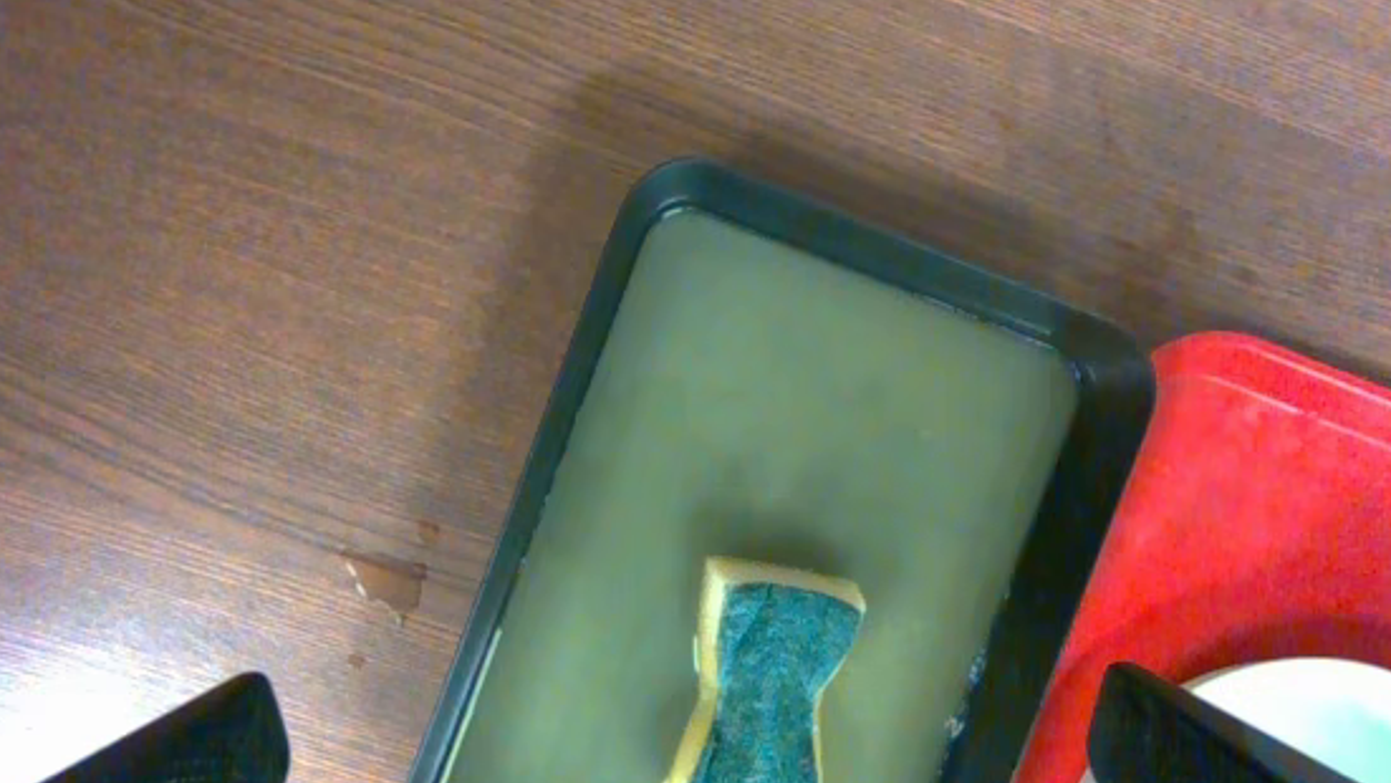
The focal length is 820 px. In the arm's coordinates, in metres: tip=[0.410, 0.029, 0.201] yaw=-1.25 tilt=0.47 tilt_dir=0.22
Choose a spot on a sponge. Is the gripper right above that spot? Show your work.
Sponge: pixel (778, 615)
Where the gripper would land: (663, 519)
Error right in the image ≈ 0.039 m
Error up in the image ≈ -0.029 m
Image right, in the arm's axes = (cos(yaw), sin(yaw)) = (cos(-1.25), sin(-1.25)) = (0.315, -0.949)
Image up, in the arm's axes = (-sin(yaw), cos(yaw)) = (0.949, 0.315)
Move = error right * image right + error up * image up = 0.039 * (0.315, -0.949) + (-0.029) * (0.949, 0.315) = (-0.015, -0.046) m
Target = tip + move = (0.410, 0.029) + (-0.015, -0.046) = (0.395, -0.017) m
Length of the move = sqrt((-0.015)^2 + (-0.046)^2) = 0.048 m
Lined up (within 0.02 m)? 0.048 >= 0.02, so no
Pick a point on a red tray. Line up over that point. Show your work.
Red tray: pixel (1306, 534)
Where the gripper would land: (663, 519)
Error right in the image ≈ 0.252 m
Error up in the image ≈ -0.007 m
Image right, in the arm's axes = (cos(yaw), sin(yaw)) = (cos(-1.25), sin(-1.25)) = (0.315, -0.949)
Image up, in the arm's axes = (-sin(yaw), cos(yaw)) = (0.949, 0.315)
Move = error right * image right + error up * image up = 0.252 * (0.315, -0.949) + (-0.007) * (0.949, 0.315) = (0.073, -0.241) m
Target = tip + move = (0.410, 0.029) + (0.073, -0.241) = (0.483, -0.212) m
Length of the move = sqrt(0.073^2 + (-0.241)^2) = 0.252 m
Lined up before moving (within 0.02 m)? 0.252 >= 0.02, so no
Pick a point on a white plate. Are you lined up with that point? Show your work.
White plate: pixel (1339, 708)
Where the gripper would land: (663, 519)
Error right in the image ≈ 0.263 m
Error up in the image ≈ -0.074 m
Image right, in the arm's axes = (cos(yaw), sin(yaw)) = (cos(-1.25), sin(-1.25)) = (0.315, -0.949)
Image up, in the arm's axes = (-sin(yaw), cos(yaw)) = (0.949, 0.315)
Move = error right * image right + error up * image up = 0.263 * (0.315, -0.949) + (-0.074) * (0.949, 0.315) = (0.013, -0.273) m
Target = tip + move = (0.410, 0.029) + (0.013, -0.273) = (0.423, -0.244) m
Length of the move = sqrt(0.013^2 + (-0.273)^2) = 0.273 m
Lined up (within 0.02 m)? 0.273 >= 0.02, so no
